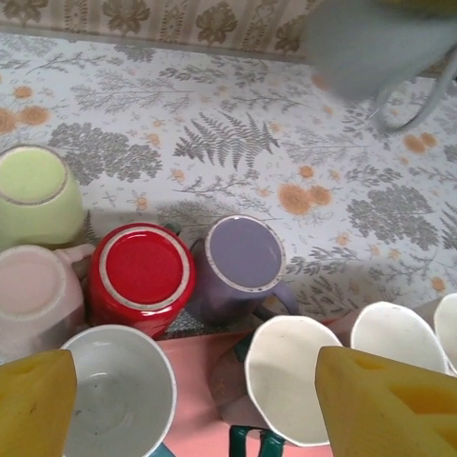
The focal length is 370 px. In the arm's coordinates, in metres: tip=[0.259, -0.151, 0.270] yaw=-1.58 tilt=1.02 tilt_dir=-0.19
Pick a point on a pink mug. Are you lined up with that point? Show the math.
Pink mug: at (29, 299)
Spot straight below the gripper: (110, 424)
Gap right in the image ≈ -0.066 m
Gap up in the image ≈ 0.066 m
Image right, in the arm's axes = (cos(yaw), sin(yaw)) = (cos(-1.58), sin(-1.58)) = (-0.009, -1.000)
Image up, in the arm's axes = (-sin(yaw), cos(yaw)) = (1.000, -0.009)
Move = gap right · image right + gap up · image up = -0.066 · (-0.009, -1.000) + 0.066 · (1.000, -0.009) = (0.067, 0.065) m
Goal = tip + move = (0.259, -0.151) + (0.067, 0.065) = (0.326, -0.086) m
Distance to move = √(0.067² + 0.065²) = 0.093 m
Lined up (within 0.02 m)? 0.093 ≥ 0.02, so no
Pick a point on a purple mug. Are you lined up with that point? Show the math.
Purple mug: at (239, 257)
Spot straight below the gripper: (110, 424)
Gap right in the image ≈ 0.089 m
Gap up in the image ≈ 0.122 m
Image right, in the arm's axes = (cos(yaw), sin(yaw)) = (cos(-1.58), sin(-1.58)) = (-0.009, -1.000)
Image up, in the arm's axes = (-sin(yaw), cos(yaw)) = (1.000, -0.009)
Move = gap right · image right + gap up · image up = 0.089 · (-0.009, -1.000) + 0.122 · (1.000, -0.009) = (0.121, -0.090) m
Goal = tip + move = (0.259, -0.151) + (0.121, -0.090) = (0.380, -0.241) m
Distance to move = √(0.121² + (-0.090)²) = 0.151 m
Lined up (within 0.02 m)? 0.151 ≥ 0.02, so no
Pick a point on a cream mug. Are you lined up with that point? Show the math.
Cream mug: at (34, 207)
Spot straight below the gripper: (110, 424)
Gap right in the image ≈ -0.075 m
Gap up in the image ≈ 0.134 m
Image right, in the arm's axes = (cos(yaw), sin(yaw)) = (cos(-1.58), sin(-1.58)) = (-0.009, -1.000)
Image up, in the arm's axes = (-sin(yaw), cos(yaw)) = (1.000, -0.009)
Move = gap right · image right + gap up · image up = -0.075 · (-0.009, -1.000) + 0.134 · (1.000, -0.009) = (0.135, 0.074) m
Goal = tip + move = (0.259, -0.151) + (0.135, 0.074) = (0.394, -0.077) m
Distance to move = √(0.135² + 0.074²) = 0.154 m
Lined up (within 0.02 m)? 0.154 ≥ 0.02, so no
